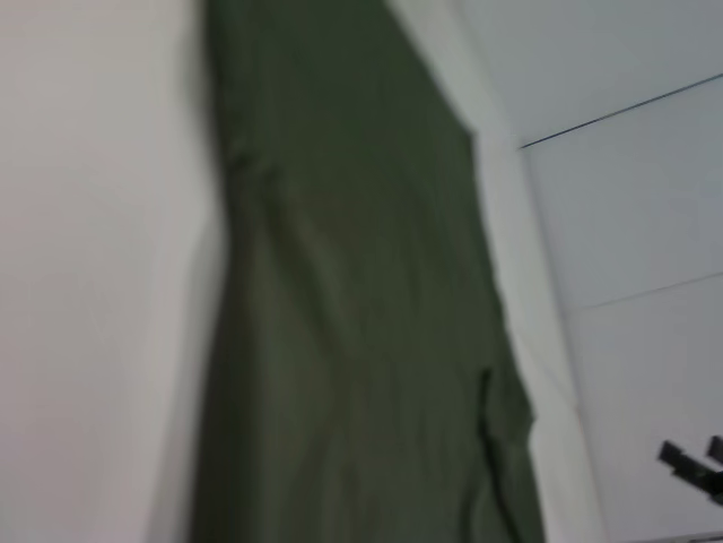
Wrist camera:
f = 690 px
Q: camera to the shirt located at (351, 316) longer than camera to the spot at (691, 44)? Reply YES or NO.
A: NO
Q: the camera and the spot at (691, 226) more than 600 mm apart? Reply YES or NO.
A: YES
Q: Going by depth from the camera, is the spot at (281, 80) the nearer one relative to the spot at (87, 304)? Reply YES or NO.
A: NO
